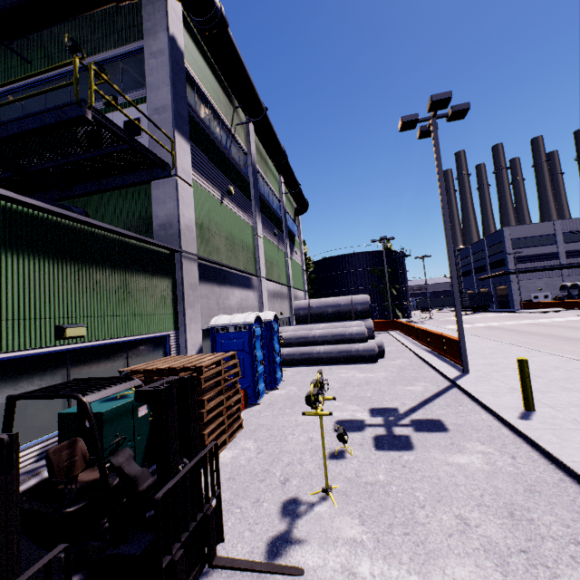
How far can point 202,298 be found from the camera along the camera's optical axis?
10.6m

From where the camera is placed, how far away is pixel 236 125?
52.4ft

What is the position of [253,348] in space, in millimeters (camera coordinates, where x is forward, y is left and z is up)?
(9484, 1200, -1912)

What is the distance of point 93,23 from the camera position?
423 inches

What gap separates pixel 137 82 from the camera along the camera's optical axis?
33.8ft

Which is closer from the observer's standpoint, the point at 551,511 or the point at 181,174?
the point at 551,511

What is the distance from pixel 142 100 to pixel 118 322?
26.7 feet

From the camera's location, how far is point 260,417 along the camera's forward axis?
8195mm

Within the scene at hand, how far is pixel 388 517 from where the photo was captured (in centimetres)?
393

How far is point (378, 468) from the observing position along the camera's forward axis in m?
5.13

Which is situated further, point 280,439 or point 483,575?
point 280,439

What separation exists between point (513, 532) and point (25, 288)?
787cm

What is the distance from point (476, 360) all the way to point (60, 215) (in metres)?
14.9

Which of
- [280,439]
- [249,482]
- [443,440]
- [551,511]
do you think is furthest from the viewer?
[280,439]

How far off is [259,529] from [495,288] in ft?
229

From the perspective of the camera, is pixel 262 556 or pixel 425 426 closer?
pixel 262 556

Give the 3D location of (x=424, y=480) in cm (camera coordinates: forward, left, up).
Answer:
(465, -216, -306)

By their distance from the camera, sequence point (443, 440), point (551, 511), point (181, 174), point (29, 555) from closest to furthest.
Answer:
1. point (29, 555)
2. point (551, 511)
3. point (443, 440)
4. point (181, 174)

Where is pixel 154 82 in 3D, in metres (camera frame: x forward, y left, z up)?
(9.75, 4.56, 6.99)

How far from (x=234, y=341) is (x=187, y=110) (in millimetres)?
8420

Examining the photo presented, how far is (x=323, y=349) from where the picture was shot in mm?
15305

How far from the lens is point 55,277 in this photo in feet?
17.8

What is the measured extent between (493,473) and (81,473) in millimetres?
6011
